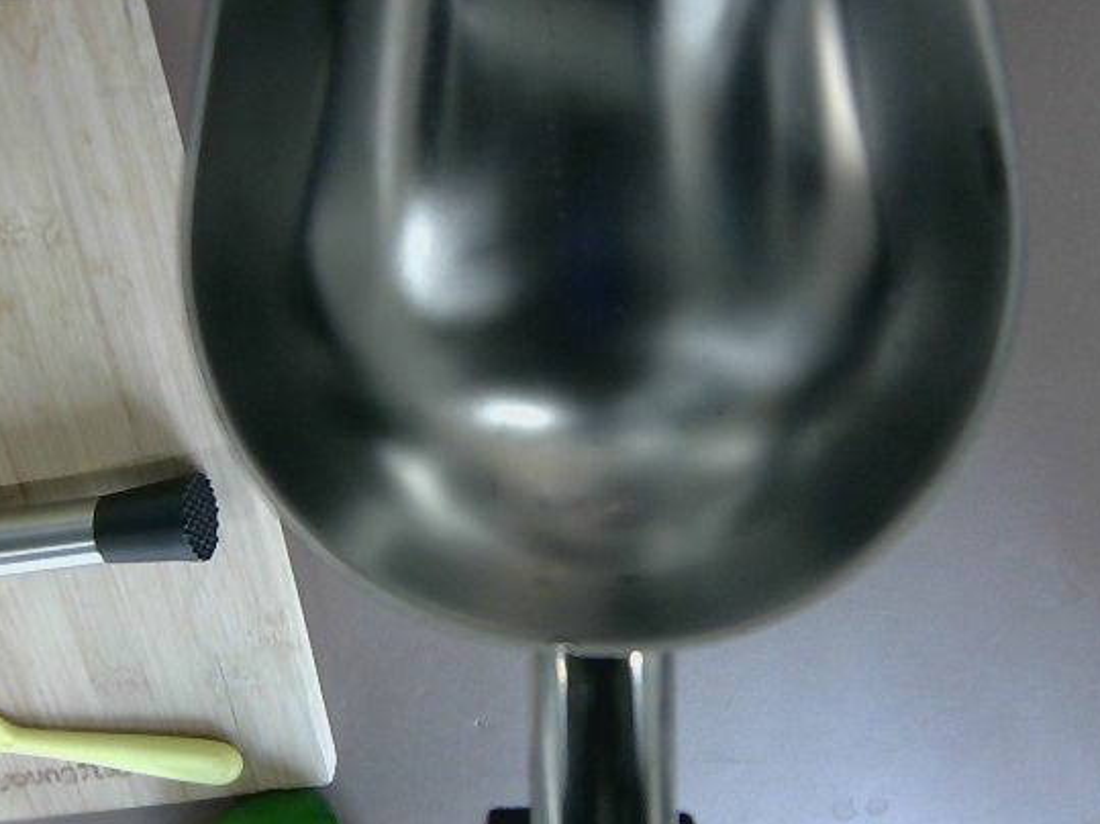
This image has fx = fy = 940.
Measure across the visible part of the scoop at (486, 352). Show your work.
Real span ≈ 15.5 cm
Opposite edges: (203, 352), (998, 352)
Span in the image = 998 - 203 = 795 px
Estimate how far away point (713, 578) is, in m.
0.143
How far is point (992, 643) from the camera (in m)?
0.412
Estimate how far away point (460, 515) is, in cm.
14.6
